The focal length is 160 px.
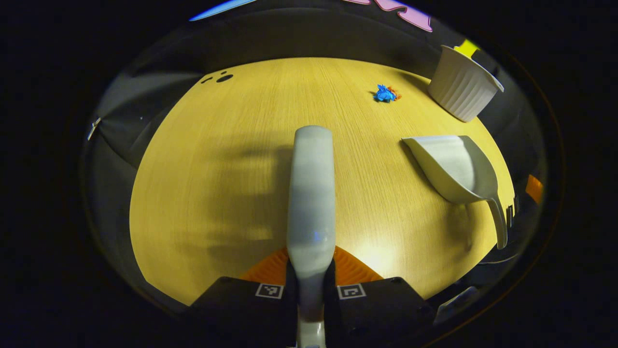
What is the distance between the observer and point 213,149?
19.6cm

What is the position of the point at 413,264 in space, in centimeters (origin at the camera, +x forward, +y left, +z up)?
(12.4, -12.6, -12.0)

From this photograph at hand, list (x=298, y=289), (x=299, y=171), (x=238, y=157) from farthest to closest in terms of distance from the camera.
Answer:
(x=238, y=157), (x=299, y=171), (x=298, y=289)

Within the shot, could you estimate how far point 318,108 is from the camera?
23.2 cm

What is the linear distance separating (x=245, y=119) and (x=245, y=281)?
0.243m

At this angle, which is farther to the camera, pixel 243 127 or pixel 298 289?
pixel 243 127

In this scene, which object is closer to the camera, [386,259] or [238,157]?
[386,259]

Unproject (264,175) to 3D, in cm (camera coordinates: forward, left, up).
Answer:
(17.7, 5.1, 0.2)

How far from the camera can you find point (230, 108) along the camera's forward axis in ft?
0.783

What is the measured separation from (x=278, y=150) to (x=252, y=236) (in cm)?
12.2

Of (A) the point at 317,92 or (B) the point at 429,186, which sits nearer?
(B) the point at 429,186

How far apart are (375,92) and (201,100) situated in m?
0.411

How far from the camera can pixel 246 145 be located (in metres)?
0.197

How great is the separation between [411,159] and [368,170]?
0.265ft

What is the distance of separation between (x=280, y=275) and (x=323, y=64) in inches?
20.44

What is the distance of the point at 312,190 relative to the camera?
0.380 feet

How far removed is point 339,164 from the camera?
0.605ft

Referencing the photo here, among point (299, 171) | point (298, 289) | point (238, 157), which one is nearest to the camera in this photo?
point (298, 289)

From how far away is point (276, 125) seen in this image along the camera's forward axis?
0.698 feet

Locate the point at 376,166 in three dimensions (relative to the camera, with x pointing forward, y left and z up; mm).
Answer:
(183, -87, 14)

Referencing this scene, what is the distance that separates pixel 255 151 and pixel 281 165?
0.146ft

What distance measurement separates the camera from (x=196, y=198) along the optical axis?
6.35 inches

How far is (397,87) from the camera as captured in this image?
0.950ft
